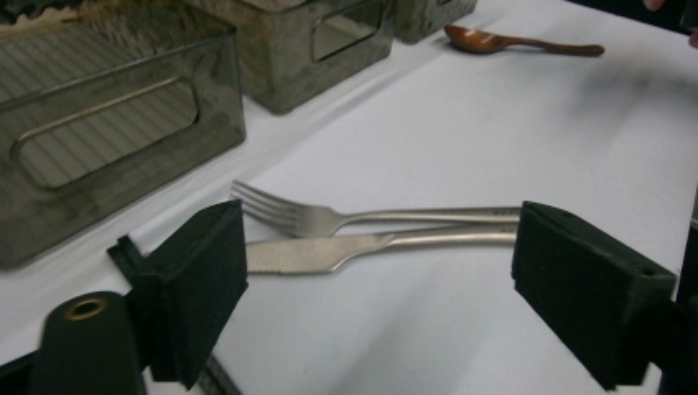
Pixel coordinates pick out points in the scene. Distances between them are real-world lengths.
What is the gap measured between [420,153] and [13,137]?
0.723 ft

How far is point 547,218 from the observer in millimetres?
85

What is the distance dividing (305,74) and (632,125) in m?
0.282

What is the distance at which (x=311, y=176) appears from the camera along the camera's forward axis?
23.5 centimetres

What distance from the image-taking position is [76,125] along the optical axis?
0.242 m

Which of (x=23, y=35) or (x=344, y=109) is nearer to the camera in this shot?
(x=344, y=109)

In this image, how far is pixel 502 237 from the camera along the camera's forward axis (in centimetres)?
21.2

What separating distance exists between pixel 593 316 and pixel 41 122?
0.202m

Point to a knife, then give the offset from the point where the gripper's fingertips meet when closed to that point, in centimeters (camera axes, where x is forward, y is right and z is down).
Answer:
(330, 252), offset (8.3, -2.0, 2.3)

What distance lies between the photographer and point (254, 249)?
7.53 inches

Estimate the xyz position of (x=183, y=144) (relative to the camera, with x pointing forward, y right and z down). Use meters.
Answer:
(0.210, -0.097, -0.032)

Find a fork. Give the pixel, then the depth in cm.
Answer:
[330, 218], 21.2 cm

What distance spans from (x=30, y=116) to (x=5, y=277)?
3.38 inches

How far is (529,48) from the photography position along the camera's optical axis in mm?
386

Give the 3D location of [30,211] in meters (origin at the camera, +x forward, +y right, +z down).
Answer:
(0.164, -0.147, 0.006)

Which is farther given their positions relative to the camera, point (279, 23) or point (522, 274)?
point (279, 23)

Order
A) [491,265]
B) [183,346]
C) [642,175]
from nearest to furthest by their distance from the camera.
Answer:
[183,346] < [491,265] < [642,175]

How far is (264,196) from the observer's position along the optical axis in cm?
21.6

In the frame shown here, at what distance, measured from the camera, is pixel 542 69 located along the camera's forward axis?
358mm
